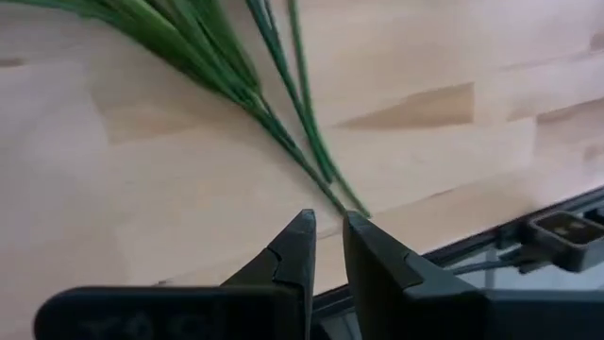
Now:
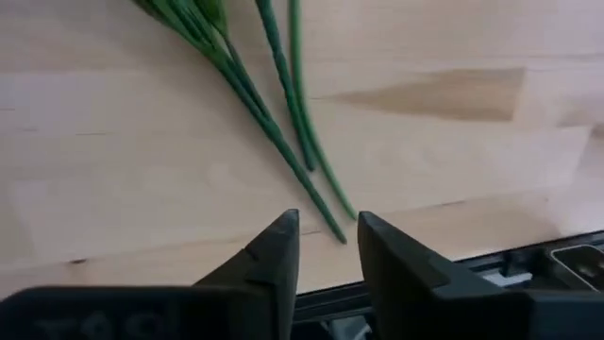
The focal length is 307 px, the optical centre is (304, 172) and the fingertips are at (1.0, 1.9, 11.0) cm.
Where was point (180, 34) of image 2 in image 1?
[230, 99]
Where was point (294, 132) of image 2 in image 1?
[314, 155]
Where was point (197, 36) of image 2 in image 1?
[242, 98]
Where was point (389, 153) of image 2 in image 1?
[386, 160]
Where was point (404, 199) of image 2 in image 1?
[404, 195]
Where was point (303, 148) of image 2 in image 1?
[321, 166]
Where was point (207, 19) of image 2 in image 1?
[248, 86]
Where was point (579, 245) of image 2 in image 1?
[554, 211]
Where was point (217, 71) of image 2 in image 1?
[256, 119]
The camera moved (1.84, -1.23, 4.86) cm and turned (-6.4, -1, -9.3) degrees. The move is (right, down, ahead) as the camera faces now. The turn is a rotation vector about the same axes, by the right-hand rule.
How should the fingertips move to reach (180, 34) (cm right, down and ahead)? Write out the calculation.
Same point in image 1: (230, 99)
Lens distortion: small
Without the rotation = (230, 99) rotated by (6.4, 1, 9.3) degrees = (249, 51)
Disparity in x = 249 - 180 = 69 px
Pixels from centre = 249 - 304 = -55 px
Depth = (focal length * move right - pixels from centre * move ahead) / disparity = (307 * 1.84 - (-55) * 4.86) / 69 = (564.88 - (-267.3)) / 69 = 832.18 / 69 = 12.1 cm
Right of the camera = (x - centre x) * depth / focal length = (180 - 304) * 12.1 / 307 = -4.9 cm
Down from the camera = (y - centre y) * depth / focal length = (34 - 172) * 12.1 / 307 = -5.4 cm
From the fingertips = (right, down, depth) - fingertips = (-4.9, -5.4, 12.1) - (1.0, 1.9, 11.0) = (-5.9, -7.3, 1.1) cm
Between the fingers? no
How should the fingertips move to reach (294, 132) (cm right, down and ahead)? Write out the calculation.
Same point in image 1: (314, 155)
Lens distortion: small
Without the rotation = (314, 155) rotated by (6.4, 1, 9.3) degrees = (325, 123)
Disparity in x = 325 - 294 = 31 px
Pixels from centre = 325 - 304 = 21 px
Depth = (focal length * move right - pixels from centre * move ahead) / disparity = (307 * 1.84 - 21 * 4.86) / 31 = (564.88 - 102.06) / 31 = 462.82 / 31 = 14.9 cm
Right of the camera = (x - centre x) * depth / focal length = (294 - 304) * 14.9 / 307 = -0.5 cm
Down from the camera = (y - centre y) * depth / focal length = (132 - 172) * 14.9 / 307 = -1.9 cm
From the fingertips = (right, down, depth) - fingertips = (-0.5, -1.9, 14.9) - (1.0, 1.9, 11.0) = (-1.5, -3.8, 3.9) cm
Between the fingers? no
